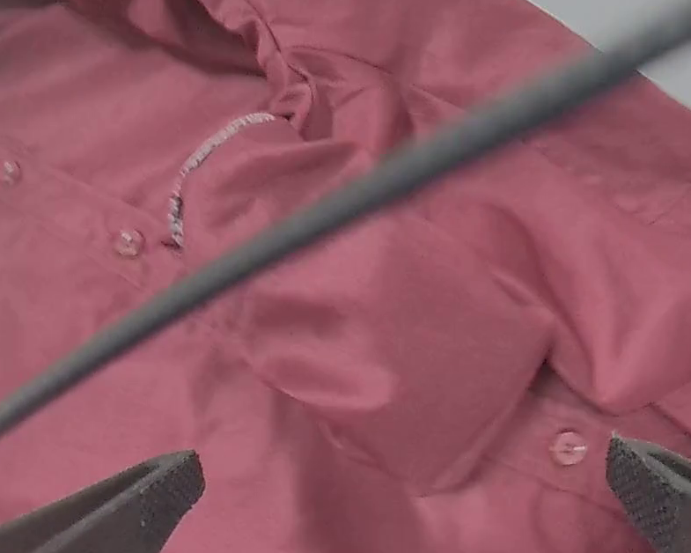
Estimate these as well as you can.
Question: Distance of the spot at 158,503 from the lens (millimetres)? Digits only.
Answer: 83

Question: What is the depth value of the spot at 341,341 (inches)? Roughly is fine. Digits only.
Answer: 5

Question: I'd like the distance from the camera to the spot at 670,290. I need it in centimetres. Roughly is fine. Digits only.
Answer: 13

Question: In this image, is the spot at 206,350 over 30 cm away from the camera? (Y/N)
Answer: N

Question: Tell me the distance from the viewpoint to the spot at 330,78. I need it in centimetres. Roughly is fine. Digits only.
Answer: 16

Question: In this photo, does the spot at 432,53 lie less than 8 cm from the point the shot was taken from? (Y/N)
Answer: N

